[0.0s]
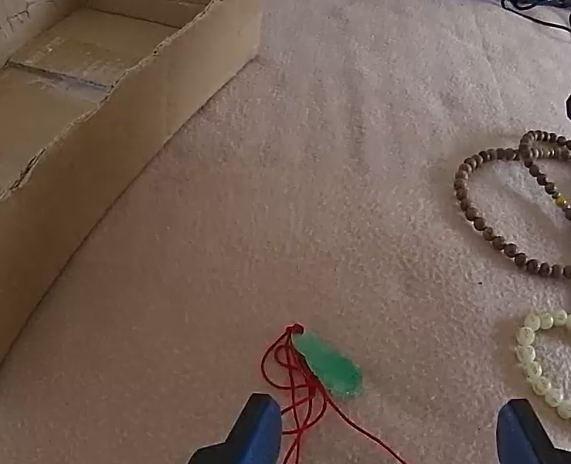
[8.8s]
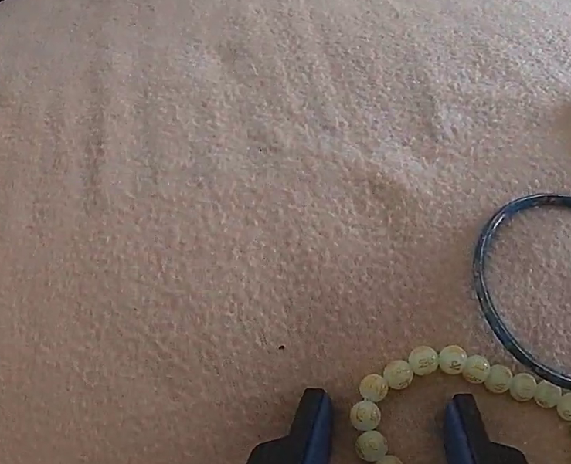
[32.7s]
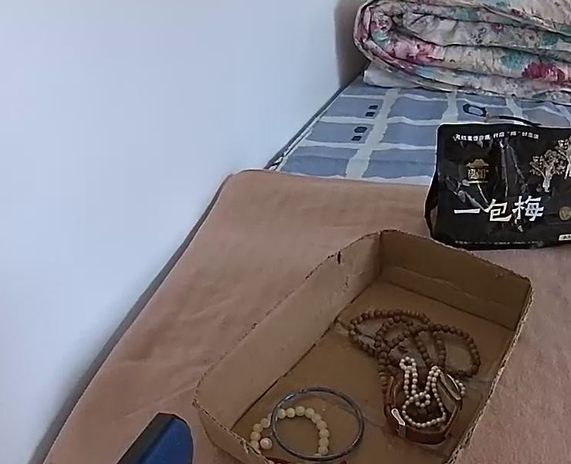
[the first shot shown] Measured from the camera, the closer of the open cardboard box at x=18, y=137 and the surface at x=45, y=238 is the surface at x=45, y=238.
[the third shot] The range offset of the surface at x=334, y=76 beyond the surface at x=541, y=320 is 76.6 centimetres.
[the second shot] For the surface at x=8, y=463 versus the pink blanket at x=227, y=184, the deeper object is the pink blanket at x=227, y=184.
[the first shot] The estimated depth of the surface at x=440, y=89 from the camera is 28.1 centimetres.
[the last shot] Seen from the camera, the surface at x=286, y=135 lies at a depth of 91.9 centimetres.
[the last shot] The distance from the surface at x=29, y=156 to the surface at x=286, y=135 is 61.2 centimetres.
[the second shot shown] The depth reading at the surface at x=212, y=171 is 16.1 centimetres.
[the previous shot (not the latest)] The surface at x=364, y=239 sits 14.1 centimetres from the camera.
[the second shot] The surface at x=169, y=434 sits 11.4 centimetres from the camera.
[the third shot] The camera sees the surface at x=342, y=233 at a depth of 57.9 centimetres.
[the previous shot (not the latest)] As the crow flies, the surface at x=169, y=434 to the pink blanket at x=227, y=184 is 8.0 centimetres.
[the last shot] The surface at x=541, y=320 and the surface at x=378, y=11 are 92.4 centimetres apart.
